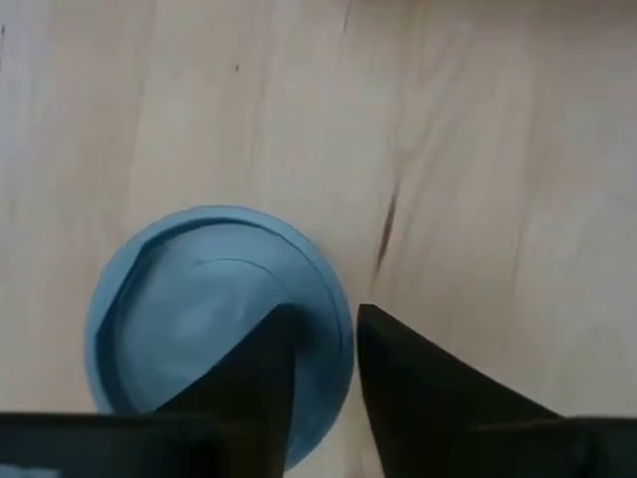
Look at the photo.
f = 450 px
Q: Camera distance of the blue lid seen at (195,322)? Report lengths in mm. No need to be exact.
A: I'd say 102 mm.
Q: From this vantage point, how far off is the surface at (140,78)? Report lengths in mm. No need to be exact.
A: Maybe 165 mm.
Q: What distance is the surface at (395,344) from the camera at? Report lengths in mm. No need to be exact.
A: That's 83 mm.
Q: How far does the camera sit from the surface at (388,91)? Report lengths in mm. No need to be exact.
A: Approximately 158 mm.
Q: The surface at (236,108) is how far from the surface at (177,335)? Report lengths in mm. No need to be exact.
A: 92 mm
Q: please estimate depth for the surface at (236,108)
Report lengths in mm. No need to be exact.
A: Looks like 161 mm.
